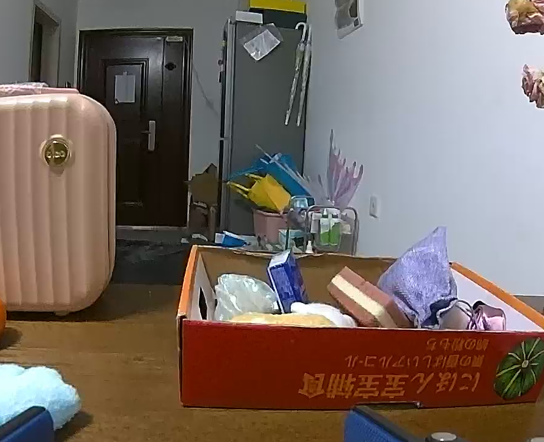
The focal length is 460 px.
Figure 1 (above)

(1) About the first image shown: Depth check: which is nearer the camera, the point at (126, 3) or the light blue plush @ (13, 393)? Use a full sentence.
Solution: Between the point at (126, 3) and the light blue plush @ (13, 393), the one more in the foreground is the light blue plush @ (13, 393).
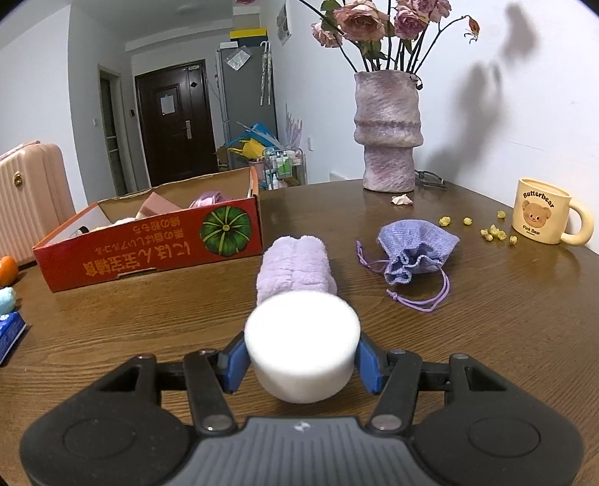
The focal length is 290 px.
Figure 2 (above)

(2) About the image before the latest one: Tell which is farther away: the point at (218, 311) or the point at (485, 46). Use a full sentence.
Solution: Comparing the point at (218, 311) with the point at (485, 46), the object at greater depth is the point at (485, 46).
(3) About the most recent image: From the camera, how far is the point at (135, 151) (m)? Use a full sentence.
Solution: Seen from the camera, the point at (135, 151) lies at a depth of 3.69 m.
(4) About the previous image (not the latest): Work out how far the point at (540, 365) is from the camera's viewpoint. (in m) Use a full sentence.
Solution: The camera is separated from the point at (540, 365) by 0.34 m.
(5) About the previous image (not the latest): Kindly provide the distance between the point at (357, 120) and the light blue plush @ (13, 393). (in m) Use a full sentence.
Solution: distance from the point at (357, 120) to the light blue plush @ (13, 393) is roughly 2.10 m
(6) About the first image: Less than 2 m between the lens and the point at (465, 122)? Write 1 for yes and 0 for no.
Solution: 1
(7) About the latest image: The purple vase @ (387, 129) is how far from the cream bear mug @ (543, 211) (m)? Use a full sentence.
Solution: The cream bear mug @ (543, 211) and the purple vase @ (387, 129) are 0.30 m apart.
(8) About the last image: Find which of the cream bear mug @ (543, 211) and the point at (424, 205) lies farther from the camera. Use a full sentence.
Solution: Of the cream bear mug @ (543, 211) and the point at (424, 205), the more remote from the camera is the point at (424, 205).
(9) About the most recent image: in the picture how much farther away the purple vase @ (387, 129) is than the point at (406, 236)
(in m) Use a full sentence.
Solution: With the point at (406, 236) set to zero depth, the purple vase @ (387, 129) sits at 0.23 m.
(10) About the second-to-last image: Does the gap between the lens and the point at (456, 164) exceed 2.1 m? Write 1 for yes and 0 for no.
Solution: 0
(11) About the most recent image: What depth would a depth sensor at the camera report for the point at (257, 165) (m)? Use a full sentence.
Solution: The point at (257, 165) is at a depth of 2.52 m.
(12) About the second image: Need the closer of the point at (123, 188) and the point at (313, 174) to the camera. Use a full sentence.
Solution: Comparing how far the point at (123, 188) and the point at (313, 174) are from the camera, the nearer is the point at (313, 174).
